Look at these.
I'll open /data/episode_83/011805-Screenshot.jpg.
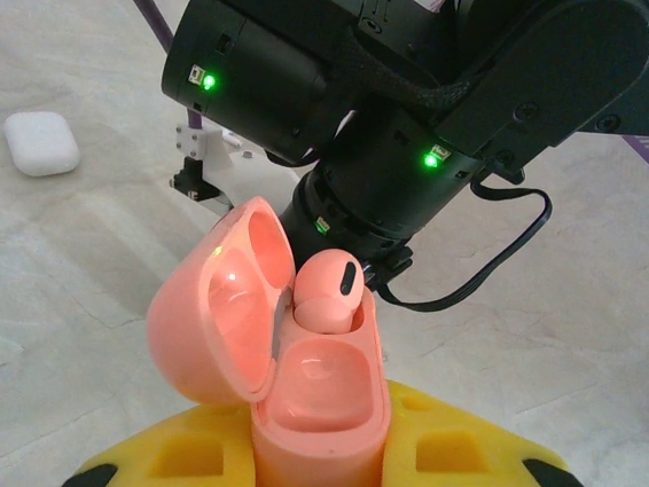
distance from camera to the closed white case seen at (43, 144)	33 centimeters.
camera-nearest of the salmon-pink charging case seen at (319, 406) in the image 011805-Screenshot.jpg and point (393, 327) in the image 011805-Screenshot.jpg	The salmon-pink charging case seen at (319, 406) in the image 011805-Screenshot.jpg.
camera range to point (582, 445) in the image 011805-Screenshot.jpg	35 centimeters.
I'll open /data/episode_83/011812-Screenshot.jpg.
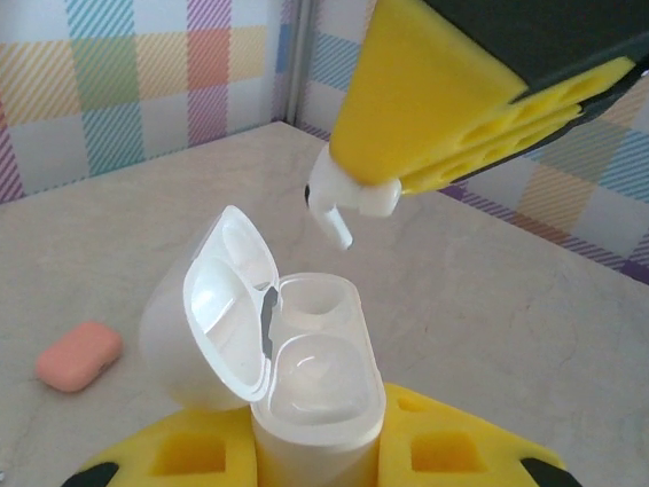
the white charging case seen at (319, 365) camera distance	8 centimeters.
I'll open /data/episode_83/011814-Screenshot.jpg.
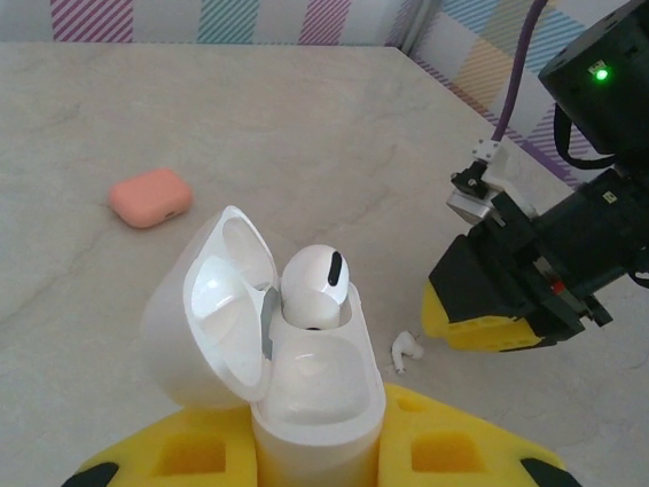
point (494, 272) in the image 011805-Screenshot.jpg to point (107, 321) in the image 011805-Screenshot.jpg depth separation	15 centimeters.
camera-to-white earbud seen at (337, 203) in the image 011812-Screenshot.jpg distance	11 centimeters.
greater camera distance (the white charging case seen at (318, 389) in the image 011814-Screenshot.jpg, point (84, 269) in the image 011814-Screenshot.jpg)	Point (84, 269) in the image 011814-Screenshot.jpg.
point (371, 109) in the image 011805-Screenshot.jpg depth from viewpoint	17 centimeters.
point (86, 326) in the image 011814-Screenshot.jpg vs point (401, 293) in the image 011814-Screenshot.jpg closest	Point (86, 326) in the image 011814-Screenshot.jpg.
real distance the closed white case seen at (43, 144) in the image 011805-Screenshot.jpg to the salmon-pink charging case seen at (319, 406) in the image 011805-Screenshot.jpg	34 centimeters.
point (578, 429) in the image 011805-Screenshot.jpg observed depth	36 centimeters.
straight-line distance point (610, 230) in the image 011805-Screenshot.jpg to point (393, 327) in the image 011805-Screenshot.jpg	36 centimeters.
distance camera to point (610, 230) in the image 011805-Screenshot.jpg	55 centimeters.
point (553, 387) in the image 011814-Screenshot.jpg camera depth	37 centimeters.
